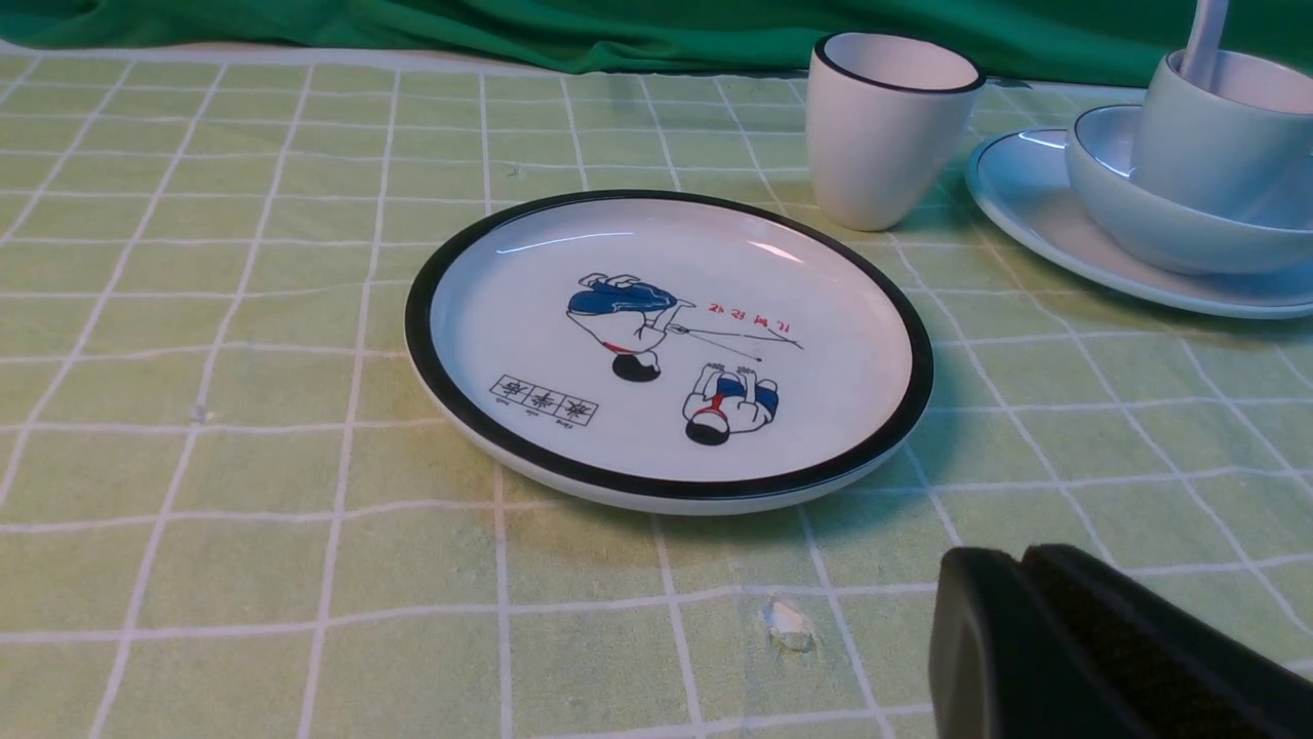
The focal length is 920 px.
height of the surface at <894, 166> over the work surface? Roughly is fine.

4cm

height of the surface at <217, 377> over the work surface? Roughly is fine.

0cm

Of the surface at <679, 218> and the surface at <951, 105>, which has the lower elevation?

the surface at <679, 218>

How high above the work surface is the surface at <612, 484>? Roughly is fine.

2cm

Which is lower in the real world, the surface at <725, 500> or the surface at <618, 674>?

the surface at <618, 674>

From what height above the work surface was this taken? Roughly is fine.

21cm

